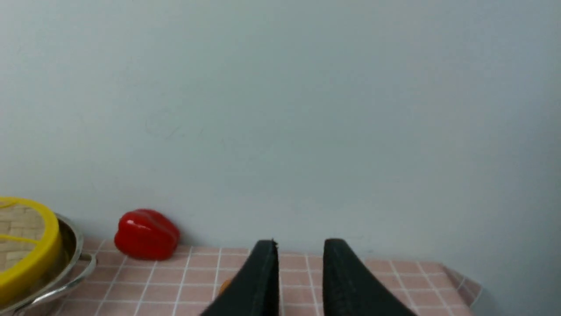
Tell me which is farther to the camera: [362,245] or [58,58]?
[362,245]

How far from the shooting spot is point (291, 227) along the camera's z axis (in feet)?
2.20

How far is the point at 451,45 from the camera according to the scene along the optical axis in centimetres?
56.9

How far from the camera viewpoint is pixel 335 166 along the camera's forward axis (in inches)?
24.89

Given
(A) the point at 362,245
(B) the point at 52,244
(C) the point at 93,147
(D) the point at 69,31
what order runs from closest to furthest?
(B) the point at 52,244 < (D) the point at 69,31 < (C) the point at 93,147 < (A) the point at 362,245

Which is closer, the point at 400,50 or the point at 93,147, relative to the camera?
the point at 400,50

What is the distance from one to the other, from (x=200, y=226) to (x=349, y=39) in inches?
15.01

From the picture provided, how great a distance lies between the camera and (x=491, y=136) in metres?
0.62

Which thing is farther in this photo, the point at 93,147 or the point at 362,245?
the point at 362,245

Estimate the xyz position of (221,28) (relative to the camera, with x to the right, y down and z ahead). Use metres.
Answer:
(-0.095, -0.191, 0.557)

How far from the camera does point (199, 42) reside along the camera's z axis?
1.849 ft

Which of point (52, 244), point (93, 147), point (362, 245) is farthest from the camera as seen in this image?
point (362, 245)

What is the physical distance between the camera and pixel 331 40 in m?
0.56

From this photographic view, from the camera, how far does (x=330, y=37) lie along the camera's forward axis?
1.846 feet

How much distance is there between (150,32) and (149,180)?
225mm

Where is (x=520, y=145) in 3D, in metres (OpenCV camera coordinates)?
(0.361, -0.031, 0.622)

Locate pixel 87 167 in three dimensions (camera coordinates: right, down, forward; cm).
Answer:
(-31.6, 0.3, 62.6)

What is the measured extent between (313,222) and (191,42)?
34.0cm

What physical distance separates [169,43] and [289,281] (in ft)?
1.27

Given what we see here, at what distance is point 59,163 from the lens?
622 millimetres

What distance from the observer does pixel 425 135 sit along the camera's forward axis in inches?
24.24

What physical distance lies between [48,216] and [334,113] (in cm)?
42.0

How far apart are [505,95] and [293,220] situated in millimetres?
379
